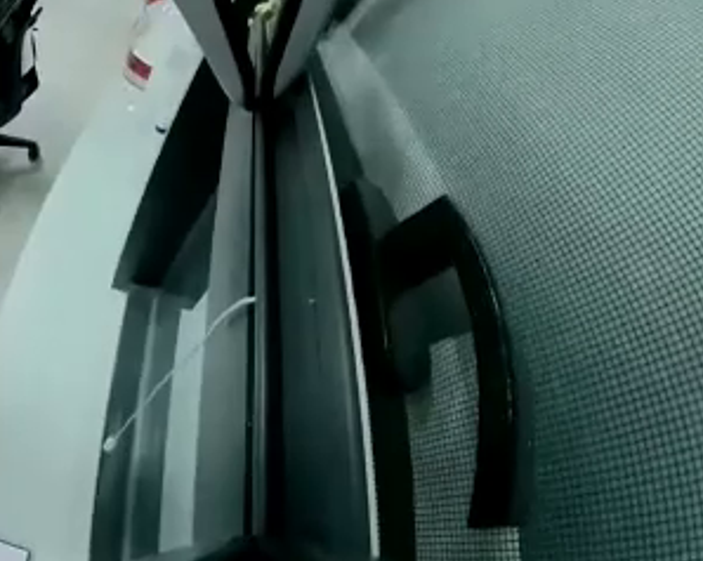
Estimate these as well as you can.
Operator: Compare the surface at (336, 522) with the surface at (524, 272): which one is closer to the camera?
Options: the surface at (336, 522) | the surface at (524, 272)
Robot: the surface at (336, 522)
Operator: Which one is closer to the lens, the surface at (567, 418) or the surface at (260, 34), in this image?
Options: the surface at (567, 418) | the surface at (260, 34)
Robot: the surface at (567, 418)
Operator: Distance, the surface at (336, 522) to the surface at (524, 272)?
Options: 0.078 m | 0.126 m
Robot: 0.126 m
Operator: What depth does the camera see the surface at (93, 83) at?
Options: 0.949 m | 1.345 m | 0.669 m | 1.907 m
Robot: 1.345 m
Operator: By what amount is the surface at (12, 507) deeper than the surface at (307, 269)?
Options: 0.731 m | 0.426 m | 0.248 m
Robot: 0.248 m
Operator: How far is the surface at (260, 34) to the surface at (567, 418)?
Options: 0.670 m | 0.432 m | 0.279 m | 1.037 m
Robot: 0.279 m
